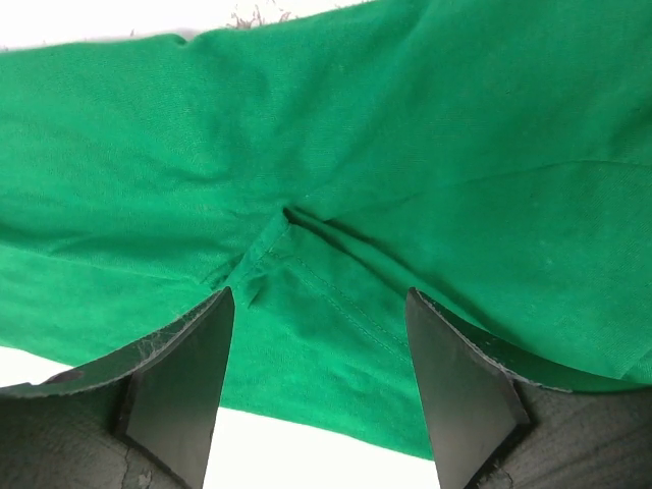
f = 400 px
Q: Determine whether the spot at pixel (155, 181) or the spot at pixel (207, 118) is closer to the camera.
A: spot at pixel (207, 118)
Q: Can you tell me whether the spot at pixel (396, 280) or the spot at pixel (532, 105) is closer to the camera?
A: spot at pixel (532, 105)
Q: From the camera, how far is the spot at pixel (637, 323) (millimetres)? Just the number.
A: 146
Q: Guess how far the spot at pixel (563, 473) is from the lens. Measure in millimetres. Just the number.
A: 58
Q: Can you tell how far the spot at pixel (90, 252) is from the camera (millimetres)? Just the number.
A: 215
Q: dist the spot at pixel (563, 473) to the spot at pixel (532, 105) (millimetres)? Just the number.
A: 107
